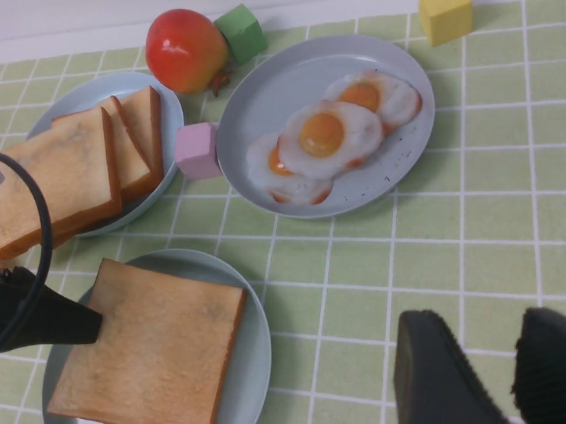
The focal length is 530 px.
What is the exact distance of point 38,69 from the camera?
0.633 meters

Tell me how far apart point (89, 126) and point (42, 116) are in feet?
0.366

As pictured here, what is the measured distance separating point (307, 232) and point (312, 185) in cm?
4.0

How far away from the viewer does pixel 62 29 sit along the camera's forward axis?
650mm

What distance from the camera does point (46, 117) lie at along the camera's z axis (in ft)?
1.823

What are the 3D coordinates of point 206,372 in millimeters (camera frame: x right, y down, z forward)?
(-54, 113, 374)

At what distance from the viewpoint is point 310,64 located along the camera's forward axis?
50.1 centimetres

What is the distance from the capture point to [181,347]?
371 millimetres

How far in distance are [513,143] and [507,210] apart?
57mm

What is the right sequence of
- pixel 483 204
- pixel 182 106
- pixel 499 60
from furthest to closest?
1. pixel 182 106
2. pixel 499 60
3. pixel 483 204

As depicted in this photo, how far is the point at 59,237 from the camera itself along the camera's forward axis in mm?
459

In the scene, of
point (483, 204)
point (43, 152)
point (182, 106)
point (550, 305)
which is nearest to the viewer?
point (550, 305)

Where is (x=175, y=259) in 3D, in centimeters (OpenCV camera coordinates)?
(-8.7, 3.9, 43.2)

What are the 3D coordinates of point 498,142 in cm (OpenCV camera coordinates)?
(16.3, -5.3, 41.5)

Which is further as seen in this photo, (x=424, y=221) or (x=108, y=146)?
(x=108, y=146)

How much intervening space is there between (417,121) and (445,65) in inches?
2.53

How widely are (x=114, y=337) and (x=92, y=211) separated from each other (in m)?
0.111

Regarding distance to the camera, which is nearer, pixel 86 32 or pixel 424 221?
pixel 424 221

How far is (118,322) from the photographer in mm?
385

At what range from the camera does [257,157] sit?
0.464m

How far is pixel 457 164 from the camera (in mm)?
417

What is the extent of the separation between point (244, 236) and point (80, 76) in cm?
31.0

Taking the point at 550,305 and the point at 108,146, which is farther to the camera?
the point at 108,146
